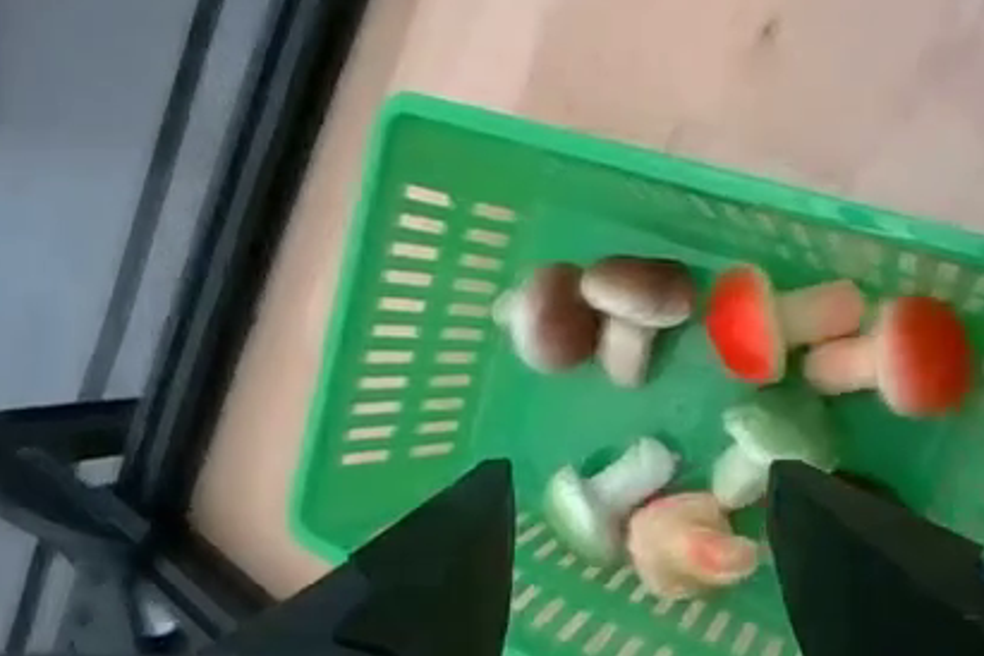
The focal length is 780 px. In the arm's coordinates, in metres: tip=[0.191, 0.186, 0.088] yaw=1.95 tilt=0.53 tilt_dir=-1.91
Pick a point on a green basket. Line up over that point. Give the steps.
Green basket: at (432, 293)
Spot straight below the gripper: (755, 452)
Gap right in the picture ~ -0.084 m
Gap up in the picture ~ 0.039 m
Picture right, in the arm's axes = (cos(yaw), sin(yaw)) = (cos(1.95), sin(1.95)) = (-0.370, 0.929)
Picture up, in the arm's axes = (-sin(yaw), cos(yaw)) = (-0.929, -0.370)
Move = gap right * picture right + gap up * picture up = -0.084 * (-0.370, 0.929) + 0.039 * (-0.929, -0.370) = (-0.005, -0.092) m
Goal = tip + move = (0.191, 0.186) + (-0.005, -0.092) = (0.186, 0.094) m
Distance to move = sqrt((-0.005)**2 + (-0.092)**2) = 0.092 m
Lined up before the move (within 0.02 m)? 0.092 >= 0.02, so no
